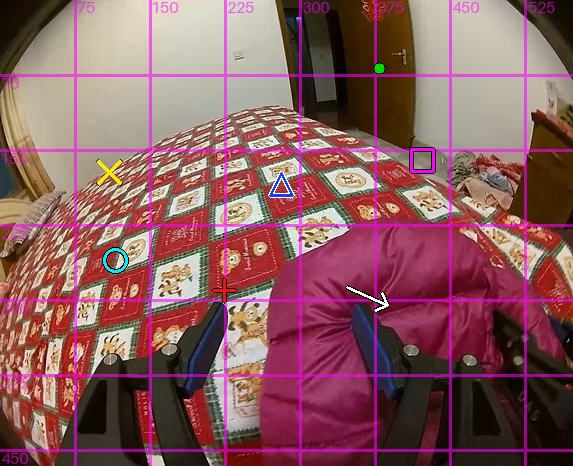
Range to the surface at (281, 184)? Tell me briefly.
Roughly 36.1 cm from the viewpoint.
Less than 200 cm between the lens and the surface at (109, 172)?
yes
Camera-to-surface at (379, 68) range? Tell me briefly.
Roughly 147.2 cm.
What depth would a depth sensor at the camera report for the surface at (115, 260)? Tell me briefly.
About 29.1 cm from the camera.
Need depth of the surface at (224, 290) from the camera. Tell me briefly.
22.8 cm, roughly.
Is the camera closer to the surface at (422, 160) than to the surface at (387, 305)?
no
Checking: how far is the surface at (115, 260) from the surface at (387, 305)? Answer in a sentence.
I'd say 39.4 cm.
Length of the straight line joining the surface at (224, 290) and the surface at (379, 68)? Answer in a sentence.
It comes to 235.8 cm.
